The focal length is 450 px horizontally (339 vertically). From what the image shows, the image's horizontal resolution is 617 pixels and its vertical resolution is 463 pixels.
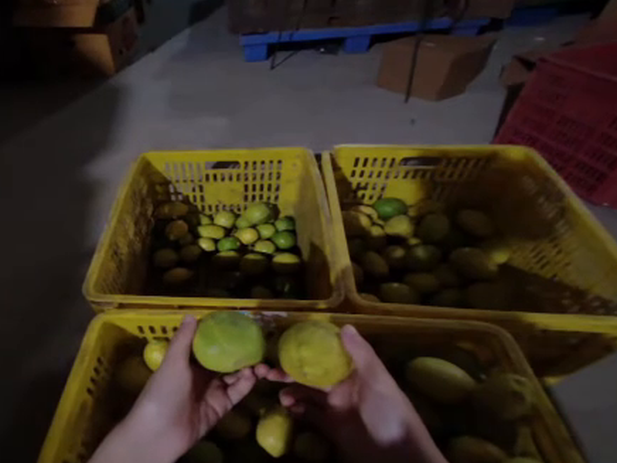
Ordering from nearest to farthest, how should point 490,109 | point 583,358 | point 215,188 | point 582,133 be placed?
1. point 583,358
2. point 215,188
3. point 582,133
4. point 490,109

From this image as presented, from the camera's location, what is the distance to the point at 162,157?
34.22 inches

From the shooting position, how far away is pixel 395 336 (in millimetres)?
601

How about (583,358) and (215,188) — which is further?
(215,188)

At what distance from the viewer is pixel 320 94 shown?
1.728 metres

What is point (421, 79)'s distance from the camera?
1735 mm

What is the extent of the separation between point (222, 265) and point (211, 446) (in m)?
0.479

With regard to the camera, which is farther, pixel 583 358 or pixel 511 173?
pixel 511 173

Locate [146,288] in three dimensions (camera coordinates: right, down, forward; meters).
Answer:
(-0.322, 0.150, 0.837)

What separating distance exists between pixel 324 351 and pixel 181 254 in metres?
0.643

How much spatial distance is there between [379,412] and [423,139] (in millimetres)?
1337

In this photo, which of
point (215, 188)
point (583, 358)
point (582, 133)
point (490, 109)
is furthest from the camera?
point (490, 109)

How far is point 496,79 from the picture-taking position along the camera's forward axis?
1893 millimetres

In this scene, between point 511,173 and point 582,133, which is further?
point 582,133

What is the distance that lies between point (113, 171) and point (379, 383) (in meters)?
1.147

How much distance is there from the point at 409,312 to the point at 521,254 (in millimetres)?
422

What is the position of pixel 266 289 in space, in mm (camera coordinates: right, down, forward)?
(-86, 147, 862)

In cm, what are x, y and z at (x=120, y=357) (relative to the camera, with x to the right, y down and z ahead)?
(-25.7, 23.1, 56.4)

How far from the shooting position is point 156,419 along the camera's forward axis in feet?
0.929

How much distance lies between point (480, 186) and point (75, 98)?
149.6 cm

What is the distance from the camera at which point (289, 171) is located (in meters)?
0.967

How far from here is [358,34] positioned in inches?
77.31

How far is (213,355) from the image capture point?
1.066 feet
